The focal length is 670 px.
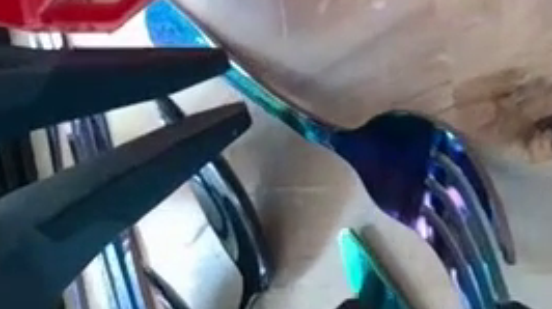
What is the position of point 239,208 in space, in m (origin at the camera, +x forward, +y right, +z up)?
(0.160, -0.008, -0.013)

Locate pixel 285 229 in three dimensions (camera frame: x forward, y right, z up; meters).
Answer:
(0.152, 0.002, -0.017)

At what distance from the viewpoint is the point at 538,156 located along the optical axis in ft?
0.289

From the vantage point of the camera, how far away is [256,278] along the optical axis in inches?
6.32

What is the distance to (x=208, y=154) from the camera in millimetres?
160

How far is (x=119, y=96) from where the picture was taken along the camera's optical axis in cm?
15.8

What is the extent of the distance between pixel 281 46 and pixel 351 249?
0.047 meters

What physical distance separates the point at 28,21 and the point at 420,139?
0.361 feet

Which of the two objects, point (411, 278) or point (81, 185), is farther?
point (81, 185)

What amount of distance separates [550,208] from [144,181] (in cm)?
9.5

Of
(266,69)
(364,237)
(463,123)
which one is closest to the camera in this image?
(463,123)

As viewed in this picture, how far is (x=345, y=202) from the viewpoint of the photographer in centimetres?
13.2

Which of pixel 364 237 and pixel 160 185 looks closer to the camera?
pixel 364 237

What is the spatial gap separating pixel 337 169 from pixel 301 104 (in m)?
0.016

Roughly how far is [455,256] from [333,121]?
0.128 ft

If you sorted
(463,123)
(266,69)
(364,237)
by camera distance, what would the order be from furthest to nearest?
(266,69), (364,237), (463,123)

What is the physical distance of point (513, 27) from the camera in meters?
0.091

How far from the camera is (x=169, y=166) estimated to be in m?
0.157

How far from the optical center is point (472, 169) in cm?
9.6

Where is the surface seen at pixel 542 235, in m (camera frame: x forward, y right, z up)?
(0.088, 0.036, -0.011)

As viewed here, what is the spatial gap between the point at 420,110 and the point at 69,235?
86 millimetres

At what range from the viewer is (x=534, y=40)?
88mm
